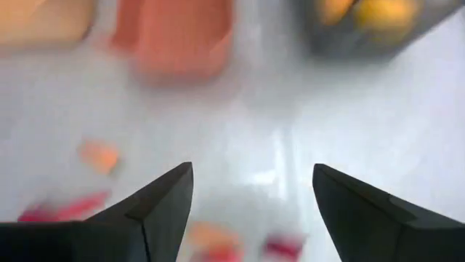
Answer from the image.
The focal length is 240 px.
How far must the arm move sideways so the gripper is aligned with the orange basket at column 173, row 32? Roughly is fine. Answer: left by 4 inches
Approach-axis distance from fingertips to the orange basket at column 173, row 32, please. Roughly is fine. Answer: roughly 10 inches
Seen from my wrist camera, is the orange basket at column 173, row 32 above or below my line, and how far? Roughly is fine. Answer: up by 3 inches
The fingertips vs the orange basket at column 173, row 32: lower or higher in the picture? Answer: lower
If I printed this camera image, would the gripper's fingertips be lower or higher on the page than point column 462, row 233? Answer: higher
